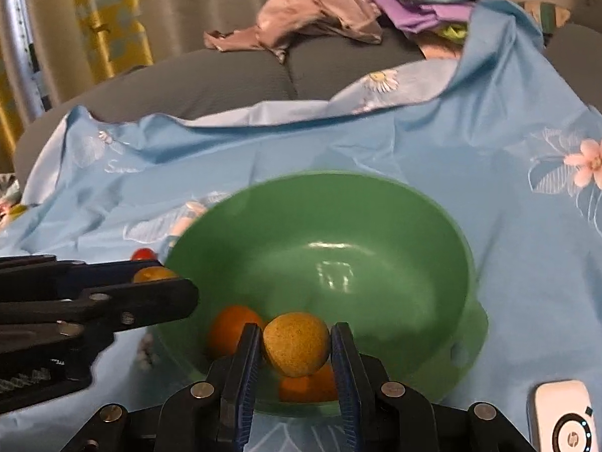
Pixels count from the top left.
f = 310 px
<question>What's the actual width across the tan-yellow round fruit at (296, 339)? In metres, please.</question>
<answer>Roughly 0.024 metres.</answer>
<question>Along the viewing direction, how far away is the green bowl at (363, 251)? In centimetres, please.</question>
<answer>Roughly 27.3 centimetres.</answer>
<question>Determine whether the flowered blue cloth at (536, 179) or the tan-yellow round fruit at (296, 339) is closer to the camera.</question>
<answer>The tan-yellow round fruit.</answer>
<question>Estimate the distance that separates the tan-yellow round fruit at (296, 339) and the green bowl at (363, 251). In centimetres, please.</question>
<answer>Roughly 17.8 centimetres.</answer>
